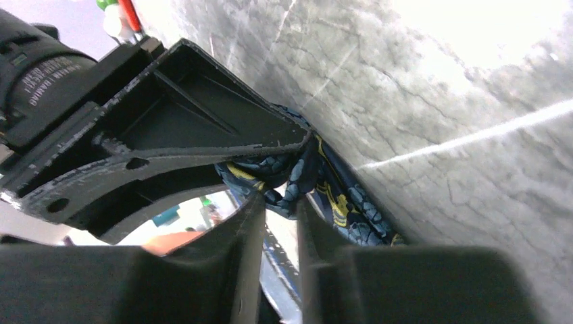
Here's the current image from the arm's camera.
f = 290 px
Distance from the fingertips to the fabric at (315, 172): 2.2 centimetres.
